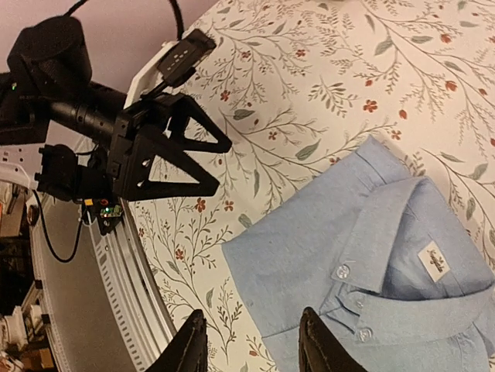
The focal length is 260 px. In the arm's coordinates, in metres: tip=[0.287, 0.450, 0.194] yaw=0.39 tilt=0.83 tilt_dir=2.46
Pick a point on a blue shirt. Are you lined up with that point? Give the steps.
Blue shirt: at (366, 247)
Going straight down, the gripper lands at: (329, 278)
Gap right in the image ≈ 0.036 m
Gap up in the image ≈ 0.025 m
Image right, in the arm's axes = (cos(yaw), sin(yaw)) = (cos(0.39), sin(0.39)) = (0.925, 0.380)
Image up, in the arm's axes = (-sin(yaw), cos(yaw)) = (-0.380, 0.925)
Move = gap right × image right + gap up × image up = 0.036 × (0.925, 0.380) + 0.025 × (-0.380, 0.925) = (0.024, 0.037) m
New position = tip + move = (0.287, 0.450) + (0.024, 0.037) = (0.311, 0.487) m
Distance to move = √(0.024² + 0.037²) = 0.044 m
Lined up (within 0.02 m)? 0.044 ≥ 0.02, so no
